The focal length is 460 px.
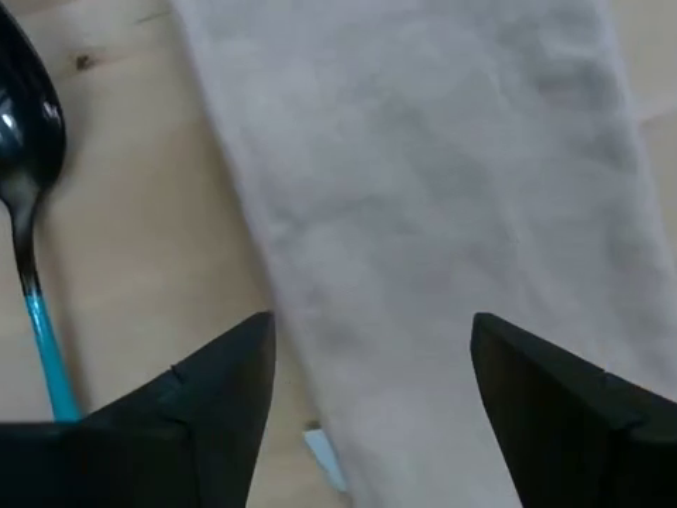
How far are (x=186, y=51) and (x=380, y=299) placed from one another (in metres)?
0.098

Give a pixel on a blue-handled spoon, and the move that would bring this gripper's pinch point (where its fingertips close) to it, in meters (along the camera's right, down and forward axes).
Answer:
[4,141], offset (-0.103, -0.051, 0.017)

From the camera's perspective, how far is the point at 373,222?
0.145 meters

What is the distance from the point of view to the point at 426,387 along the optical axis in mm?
153

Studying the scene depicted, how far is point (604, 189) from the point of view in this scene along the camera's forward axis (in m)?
0.148

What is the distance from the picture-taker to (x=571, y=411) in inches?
2.69

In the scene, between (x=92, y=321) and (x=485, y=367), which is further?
(x=92, y=321)

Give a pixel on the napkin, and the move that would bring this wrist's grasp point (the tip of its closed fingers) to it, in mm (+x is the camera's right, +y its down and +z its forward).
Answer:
[449,185], offset (25, -42, 35)

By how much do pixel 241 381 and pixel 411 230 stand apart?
84 mm

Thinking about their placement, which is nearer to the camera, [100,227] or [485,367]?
[485,367]

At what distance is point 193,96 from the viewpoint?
0.462ft

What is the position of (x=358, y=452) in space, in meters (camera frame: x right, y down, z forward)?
(0.007, 0.068, 0.156)

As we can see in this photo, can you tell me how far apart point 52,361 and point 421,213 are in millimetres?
126

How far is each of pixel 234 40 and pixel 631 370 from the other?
0.169m

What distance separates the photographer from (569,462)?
70 mm

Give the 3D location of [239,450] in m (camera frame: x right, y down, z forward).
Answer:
(-0.017, 0.034, 0.079)

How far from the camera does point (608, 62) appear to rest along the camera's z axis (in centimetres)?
14.5

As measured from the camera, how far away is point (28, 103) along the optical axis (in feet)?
0.406
